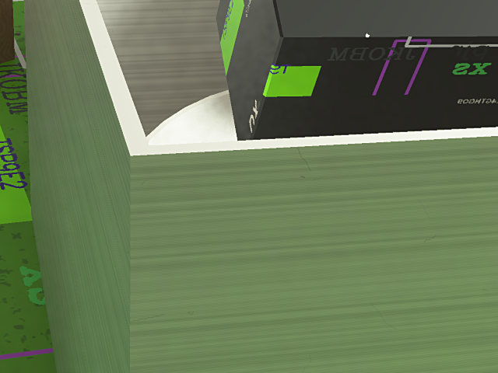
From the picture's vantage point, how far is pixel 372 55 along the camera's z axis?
1.351ft

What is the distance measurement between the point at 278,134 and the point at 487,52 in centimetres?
7.2

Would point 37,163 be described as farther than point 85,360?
Yes

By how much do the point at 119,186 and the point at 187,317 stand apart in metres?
0.036

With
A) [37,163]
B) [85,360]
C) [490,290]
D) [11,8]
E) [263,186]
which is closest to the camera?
[263,186]

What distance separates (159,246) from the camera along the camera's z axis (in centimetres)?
32.0

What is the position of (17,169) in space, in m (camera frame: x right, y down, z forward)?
(-0.138, -0.010, 0.805)

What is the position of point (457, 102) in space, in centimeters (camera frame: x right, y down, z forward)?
(6.8, -2.7, 44.0)

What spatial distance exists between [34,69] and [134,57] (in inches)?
3.46

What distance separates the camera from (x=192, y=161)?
312 millimetres

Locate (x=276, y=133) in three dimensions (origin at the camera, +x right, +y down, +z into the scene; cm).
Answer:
(0.9, -1.7, 43.9)

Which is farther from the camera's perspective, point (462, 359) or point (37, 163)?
point (37, 163)

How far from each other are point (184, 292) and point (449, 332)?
0.072 m

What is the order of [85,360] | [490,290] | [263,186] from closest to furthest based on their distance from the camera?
[263,186] < [490,290] < [85,360]

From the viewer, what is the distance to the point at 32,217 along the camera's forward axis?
745mm

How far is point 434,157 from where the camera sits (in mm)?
326

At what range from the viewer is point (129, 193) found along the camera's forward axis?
31.4cm

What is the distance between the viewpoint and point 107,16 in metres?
0.708

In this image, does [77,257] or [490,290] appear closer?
[490,290]

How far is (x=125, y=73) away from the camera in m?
0.724

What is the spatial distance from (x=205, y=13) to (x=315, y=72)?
31.2cm

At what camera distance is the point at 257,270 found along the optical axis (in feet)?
1.079

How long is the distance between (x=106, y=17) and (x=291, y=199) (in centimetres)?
40.5
